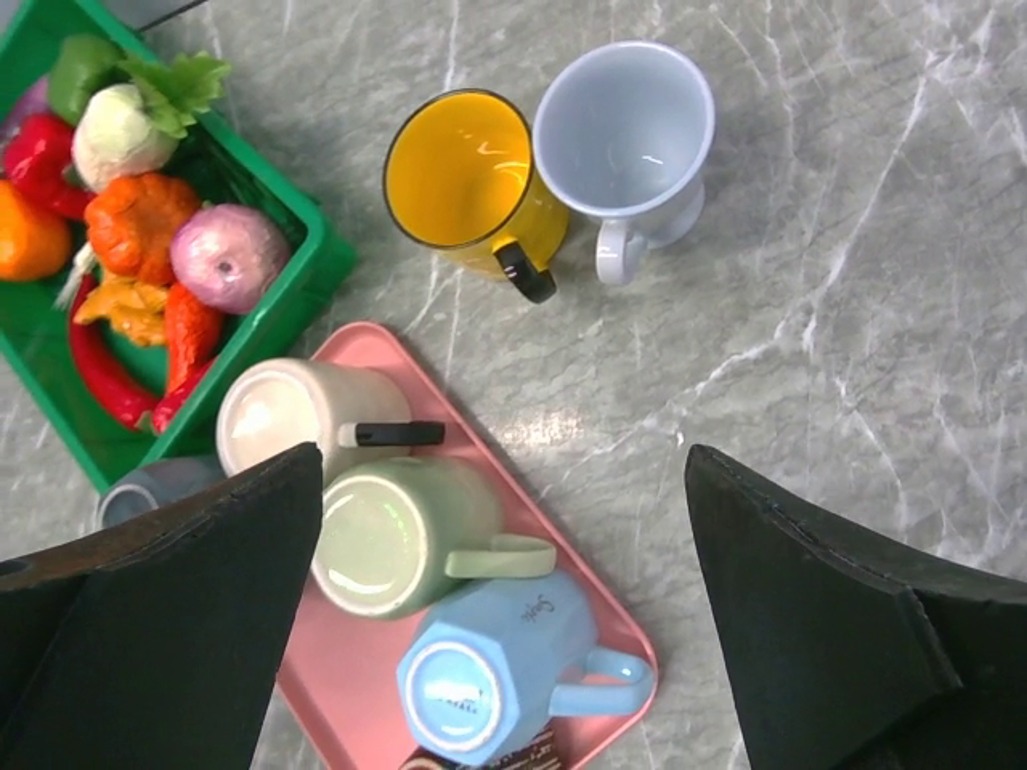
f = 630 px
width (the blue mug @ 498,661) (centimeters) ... 7.1
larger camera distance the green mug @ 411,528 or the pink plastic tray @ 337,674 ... pink plastic tray
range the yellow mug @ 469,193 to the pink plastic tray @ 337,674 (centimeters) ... 33.2
